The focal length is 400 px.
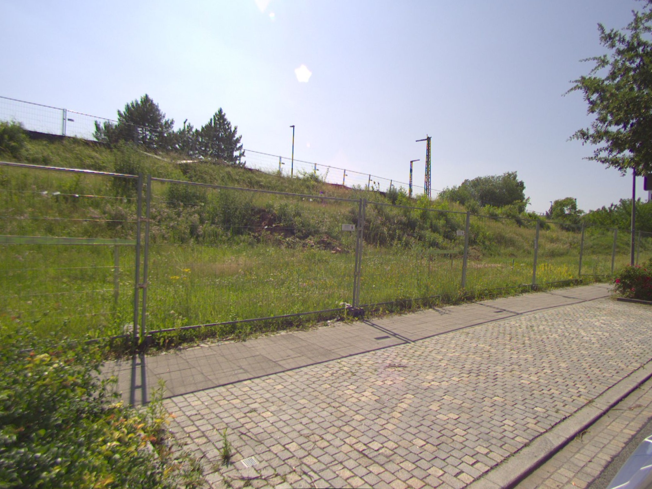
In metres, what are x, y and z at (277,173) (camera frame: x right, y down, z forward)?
(-3.59, -5.09, 30.12)

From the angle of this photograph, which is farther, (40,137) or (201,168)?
(201,168)

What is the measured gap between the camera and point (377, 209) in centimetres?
2488

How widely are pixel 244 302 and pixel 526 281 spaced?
923 centimetres

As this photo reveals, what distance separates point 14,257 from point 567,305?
11.5m

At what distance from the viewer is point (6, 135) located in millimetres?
18233

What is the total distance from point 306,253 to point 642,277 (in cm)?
968

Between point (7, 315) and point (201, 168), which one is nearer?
point (7, 315)

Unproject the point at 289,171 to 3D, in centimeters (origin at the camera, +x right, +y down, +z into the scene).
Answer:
(-299, -568, 3279)

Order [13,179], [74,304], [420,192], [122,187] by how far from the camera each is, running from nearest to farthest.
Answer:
[74,304], [13,179], [122,187], [420,192]

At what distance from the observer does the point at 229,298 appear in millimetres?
6432

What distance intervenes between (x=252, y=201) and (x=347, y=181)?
16.7 meters

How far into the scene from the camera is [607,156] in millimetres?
12237

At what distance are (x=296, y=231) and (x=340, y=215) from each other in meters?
4.32

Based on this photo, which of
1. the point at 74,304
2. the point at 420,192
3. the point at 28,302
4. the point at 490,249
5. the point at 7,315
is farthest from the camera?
the point at 420,192

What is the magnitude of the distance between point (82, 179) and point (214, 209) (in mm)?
4613

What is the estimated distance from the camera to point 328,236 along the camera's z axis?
18.1 metres

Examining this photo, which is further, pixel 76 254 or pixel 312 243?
pixel 312 243

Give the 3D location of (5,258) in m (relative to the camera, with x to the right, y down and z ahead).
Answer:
(-6.37, 0.26, 8.15)

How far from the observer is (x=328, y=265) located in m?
11.4

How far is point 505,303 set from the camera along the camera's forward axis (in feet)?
29.1

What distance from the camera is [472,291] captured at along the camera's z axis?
954cm

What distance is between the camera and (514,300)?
921cm
